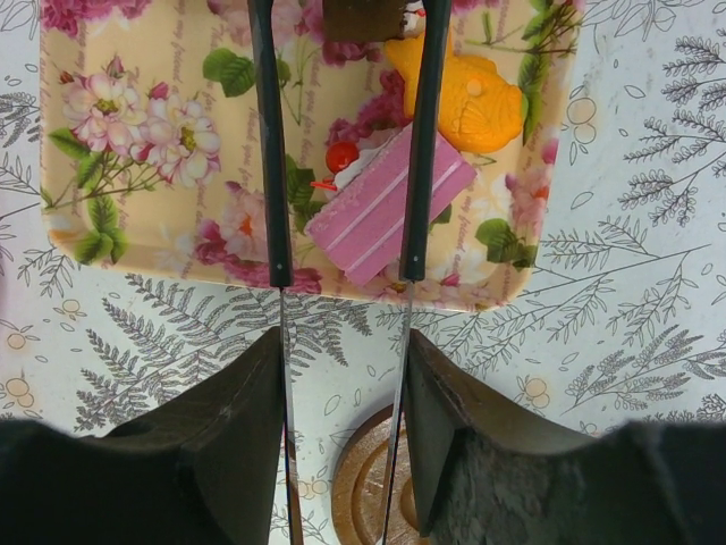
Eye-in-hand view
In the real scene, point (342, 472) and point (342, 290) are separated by 9.3 cm, point to point.
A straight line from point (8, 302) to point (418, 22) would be 22.5 cm long.
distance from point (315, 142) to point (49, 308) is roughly 15.0 cm
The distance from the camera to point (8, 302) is 22.7 cm.
